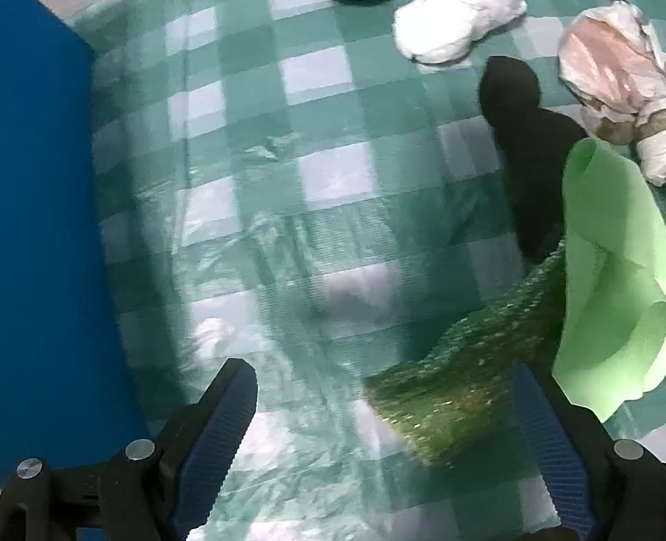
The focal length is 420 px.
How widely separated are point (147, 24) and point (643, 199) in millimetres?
297

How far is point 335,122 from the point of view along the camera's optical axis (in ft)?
0.655

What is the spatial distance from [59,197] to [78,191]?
2.0cm

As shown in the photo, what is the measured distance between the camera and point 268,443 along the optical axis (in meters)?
0.194

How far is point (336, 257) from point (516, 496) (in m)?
0.149

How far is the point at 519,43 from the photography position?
0.188 metres

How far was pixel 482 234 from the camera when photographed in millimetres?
185

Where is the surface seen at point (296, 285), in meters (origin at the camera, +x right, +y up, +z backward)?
(-0.017, -0.007, -0.196)

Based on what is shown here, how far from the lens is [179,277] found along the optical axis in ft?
0.676

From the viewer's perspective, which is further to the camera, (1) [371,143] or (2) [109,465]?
(1) [371,143]

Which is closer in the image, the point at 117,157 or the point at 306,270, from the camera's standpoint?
the point at 306,270

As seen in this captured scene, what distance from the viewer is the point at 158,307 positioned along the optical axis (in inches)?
8.15

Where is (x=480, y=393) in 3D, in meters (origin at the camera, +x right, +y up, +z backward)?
(0.055, -0.047, -0.148)

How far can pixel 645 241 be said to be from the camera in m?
0.136

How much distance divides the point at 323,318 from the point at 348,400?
0.040m

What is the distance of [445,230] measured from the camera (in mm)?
188

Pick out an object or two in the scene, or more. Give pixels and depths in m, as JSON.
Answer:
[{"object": "desk", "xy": [248, 120], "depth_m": 0.207}, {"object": "green scrubby cloth", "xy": [468, 374], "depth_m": 0.142}, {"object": "blue box", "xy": [22, 216], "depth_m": 0.151}]

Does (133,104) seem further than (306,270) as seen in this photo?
Yes
